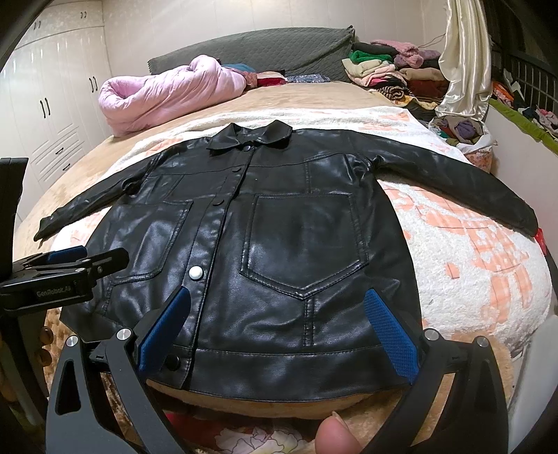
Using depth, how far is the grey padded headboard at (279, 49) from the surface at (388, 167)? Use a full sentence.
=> A straight line from the grey padded headboard at (279, 49) to the surface at (388, 167) would be 2.009 m long.
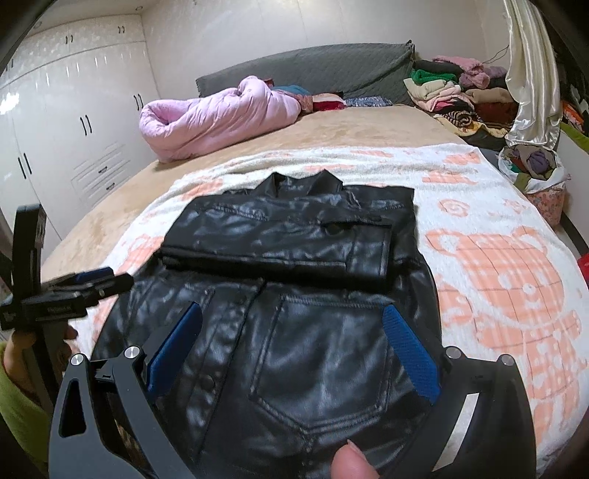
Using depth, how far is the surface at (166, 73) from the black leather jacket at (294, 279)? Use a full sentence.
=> A straight line from the surface at (166, 73) to the black leather jacket at (294, 279) would be 3.086 m long.
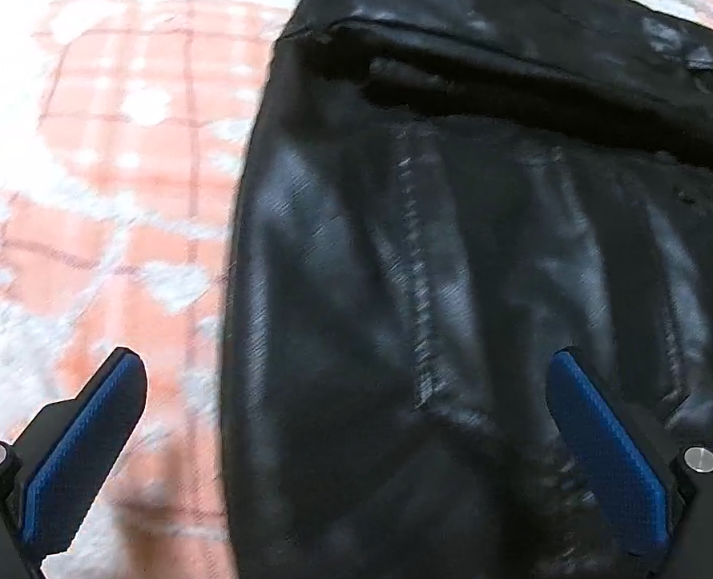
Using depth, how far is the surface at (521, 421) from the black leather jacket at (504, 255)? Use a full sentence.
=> A straight line from the surface at (521, 421) to the black leather jacket at (504, 255) would be 0.063 m long.
